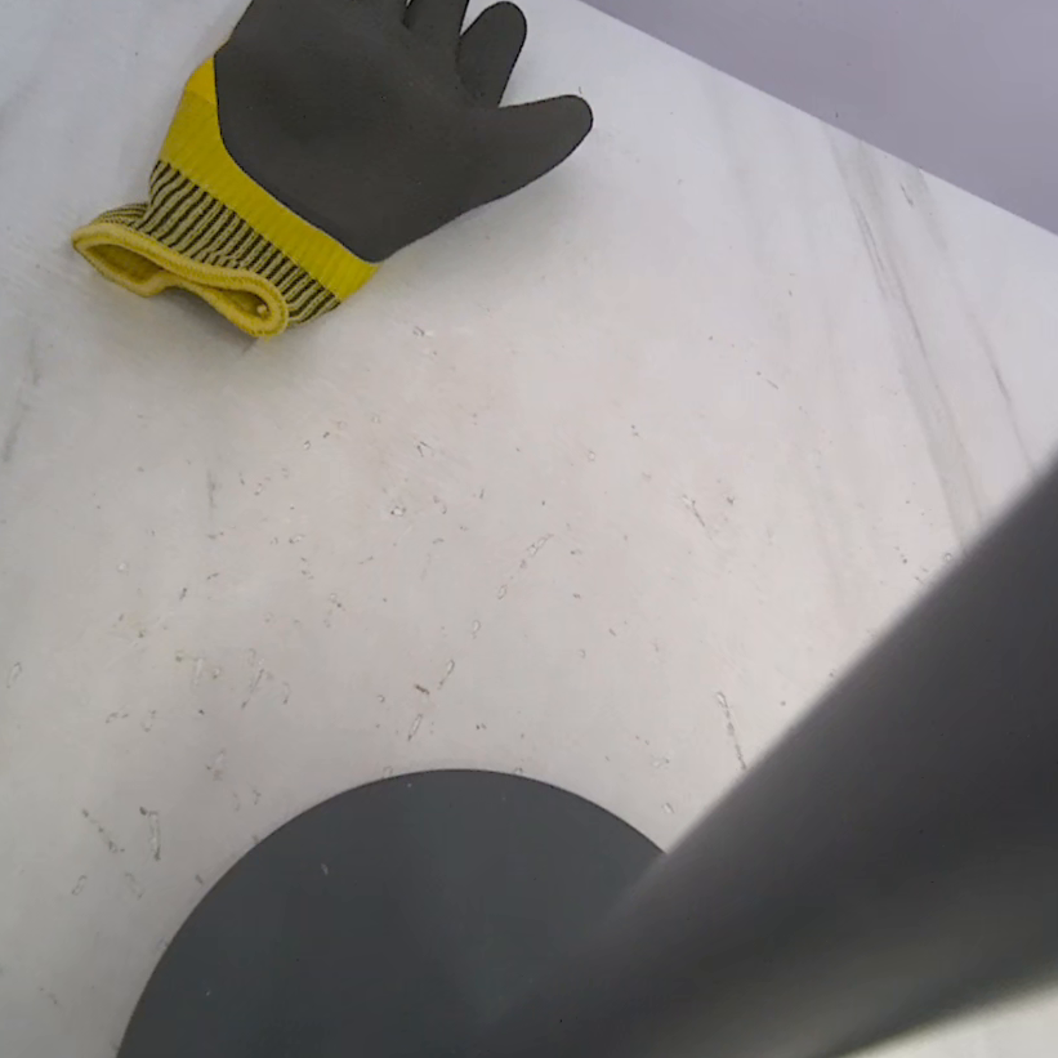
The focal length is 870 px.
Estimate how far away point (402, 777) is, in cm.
20.6
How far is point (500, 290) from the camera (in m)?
0.312
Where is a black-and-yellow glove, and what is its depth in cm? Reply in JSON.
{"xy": [346, 130], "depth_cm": 29.6}
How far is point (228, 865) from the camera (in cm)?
19.1
